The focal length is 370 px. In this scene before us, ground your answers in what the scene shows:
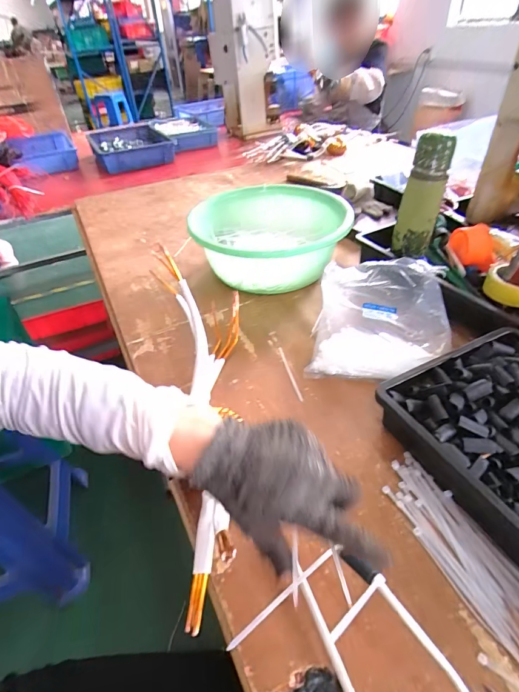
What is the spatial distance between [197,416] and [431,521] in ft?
0.894

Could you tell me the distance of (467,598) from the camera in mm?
339

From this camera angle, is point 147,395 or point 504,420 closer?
point 147,395

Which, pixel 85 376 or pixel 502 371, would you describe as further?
pixel 502 371

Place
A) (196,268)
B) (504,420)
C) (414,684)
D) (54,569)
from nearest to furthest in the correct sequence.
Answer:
(414,684)
(504,420)
(196,268)
(54,569)

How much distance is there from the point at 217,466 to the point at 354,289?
42.6 centimetres

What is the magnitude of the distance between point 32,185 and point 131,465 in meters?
0.953

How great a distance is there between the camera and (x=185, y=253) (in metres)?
0.880

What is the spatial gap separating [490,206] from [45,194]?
1267mm

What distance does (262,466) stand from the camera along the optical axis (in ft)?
0.912

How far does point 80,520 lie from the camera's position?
120.3cm

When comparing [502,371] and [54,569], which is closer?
[502,371]

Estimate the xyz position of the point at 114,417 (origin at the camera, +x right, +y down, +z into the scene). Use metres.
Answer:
(-0.121, 0.059, 0.309)

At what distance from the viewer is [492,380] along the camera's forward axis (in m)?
0.450

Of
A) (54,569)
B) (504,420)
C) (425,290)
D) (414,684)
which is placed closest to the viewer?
(414,684)

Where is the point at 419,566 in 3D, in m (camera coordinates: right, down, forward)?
(0.155, 0.214, 0.360)

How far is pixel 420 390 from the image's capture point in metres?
0.458

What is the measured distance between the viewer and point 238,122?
172.5cm

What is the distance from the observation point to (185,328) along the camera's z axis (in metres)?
0.654

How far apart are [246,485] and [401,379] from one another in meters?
0.268

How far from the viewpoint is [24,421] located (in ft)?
1.037

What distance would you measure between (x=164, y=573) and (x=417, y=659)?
109.1 centimetres

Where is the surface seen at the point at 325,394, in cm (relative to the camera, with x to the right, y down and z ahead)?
(9.5, 7.0, 53.1)
